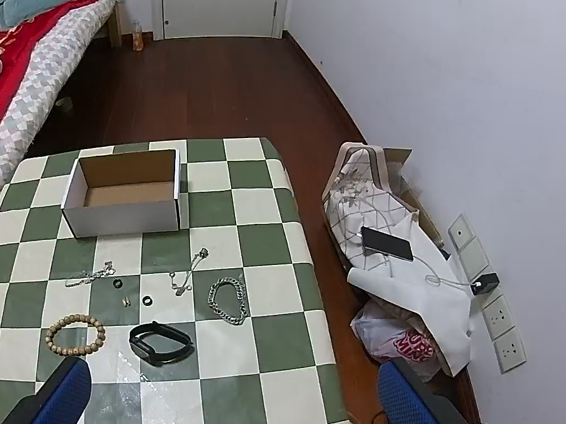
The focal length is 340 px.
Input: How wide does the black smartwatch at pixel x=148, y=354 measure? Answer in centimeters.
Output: 7.4 centimeters
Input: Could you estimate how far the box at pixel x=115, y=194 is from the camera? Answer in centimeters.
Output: 58.3 centimeters
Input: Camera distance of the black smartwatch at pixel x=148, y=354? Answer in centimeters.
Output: 40.6 centimeters
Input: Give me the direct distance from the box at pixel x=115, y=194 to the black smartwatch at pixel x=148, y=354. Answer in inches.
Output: 12.4 inches
